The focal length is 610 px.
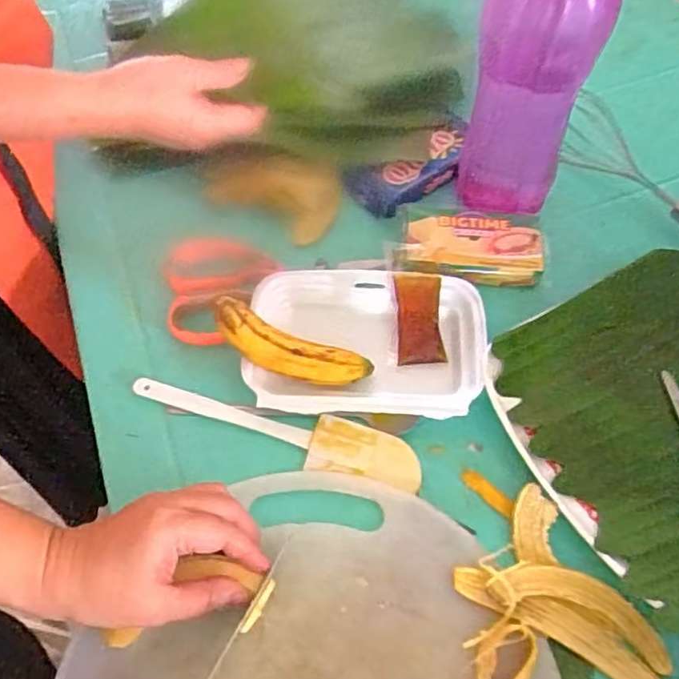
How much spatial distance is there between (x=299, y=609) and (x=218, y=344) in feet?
0.70

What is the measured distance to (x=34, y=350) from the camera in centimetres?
62.9

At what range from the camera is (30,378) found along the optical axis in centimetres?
66.1

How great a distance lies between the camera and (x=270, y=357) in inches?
17.92

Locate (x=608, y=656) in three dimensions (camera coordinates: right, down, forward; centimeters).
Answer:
(16.4, 19.3, 37.2)

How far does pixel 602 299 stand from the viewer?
1.627ft

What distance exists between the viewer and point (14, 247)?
1.812 ft

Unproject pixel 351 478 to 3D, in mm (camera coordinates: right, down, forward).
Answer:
(8, 100, 437)

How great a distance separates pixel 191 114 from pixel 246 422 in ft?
0.74

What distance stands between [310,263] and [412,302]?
0.11 metres

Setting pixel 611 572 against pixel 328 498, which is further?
pixel 328 498

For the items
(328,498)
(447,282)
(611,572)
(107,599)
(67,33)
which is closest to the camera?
(107,599)

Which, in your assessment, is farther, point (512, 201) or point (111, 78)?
point (512, 201)

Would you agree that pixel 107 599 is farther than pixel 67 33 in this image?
No

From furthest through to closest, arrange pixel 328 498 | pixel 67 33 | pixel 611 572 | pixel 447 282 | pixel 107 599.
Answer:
pixel 67 33, pixel 447 282, pixel 328 498, pixel 611 572, pixel 107 599

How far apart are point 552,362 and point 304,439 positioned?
0.654 ft

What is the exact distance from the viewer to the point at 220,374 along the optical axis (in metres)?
0.48

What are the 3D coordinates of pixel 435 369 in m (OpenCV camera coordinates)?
(0.076, 0.024, 0.483)

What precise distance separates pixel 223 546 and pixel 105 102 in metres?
0.30

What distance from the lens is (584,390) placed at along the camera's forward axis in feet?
1.53

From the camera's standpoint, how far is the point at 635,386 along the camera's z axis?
470mm

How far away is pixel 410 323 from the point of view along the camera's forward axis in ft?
1.64

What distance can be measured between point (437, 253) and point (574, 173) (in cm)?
19.4
